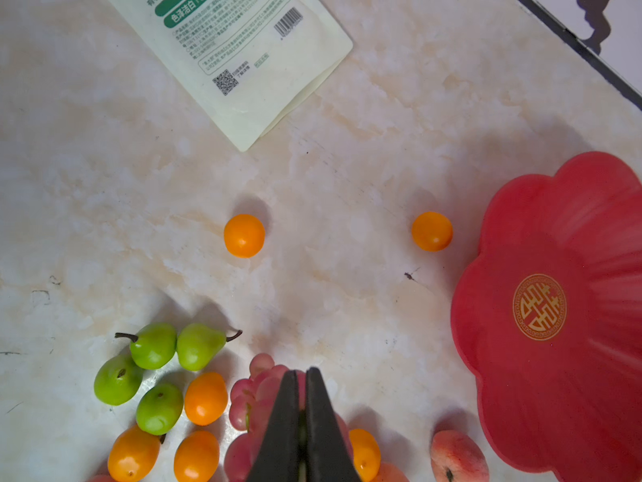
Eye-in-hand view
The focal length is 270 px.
* **3D dist the red scalloped fruit bowl at (615,233) to point (21,315):** 516 millimetres
* **depth of point (78,309):** 203 millimetres
* **distance from camera to the red scalloped fruit bowl at (615,233):** 273 millimetres
* **depth reading for point (365,400):** 249 millimetres
